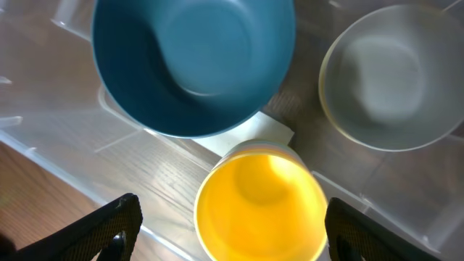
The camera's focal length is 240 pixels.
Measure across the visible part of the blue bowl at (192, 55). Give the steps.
Real span ≈ 15.9 cm
Edges: (98, 69), (287, 69)
Span in pixels = 287 - 98 = 189 px
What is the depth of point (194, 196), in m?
0.305
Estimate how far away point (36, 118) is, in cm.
32.6
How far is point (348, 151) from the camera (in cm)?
27.3
